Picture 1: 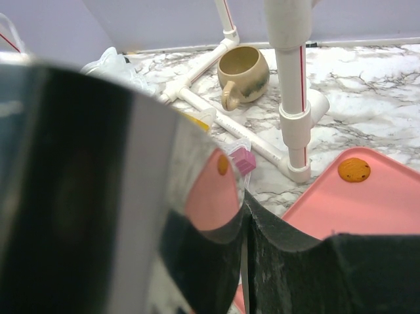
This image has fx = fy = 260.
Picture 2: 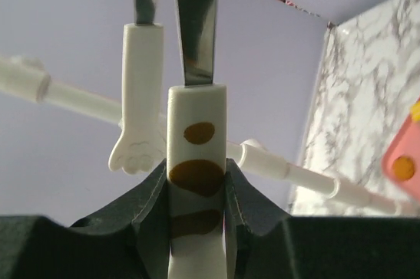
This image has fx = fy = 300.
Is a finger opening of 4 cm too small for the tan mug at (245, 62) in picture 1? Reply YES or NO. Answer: YES.
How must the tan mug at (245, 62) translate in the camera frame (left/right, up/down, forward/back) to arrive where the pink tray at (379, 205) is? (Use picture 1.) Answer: Right: 16.7 cm, down: 26.4 cm, back: 16.7 cm.
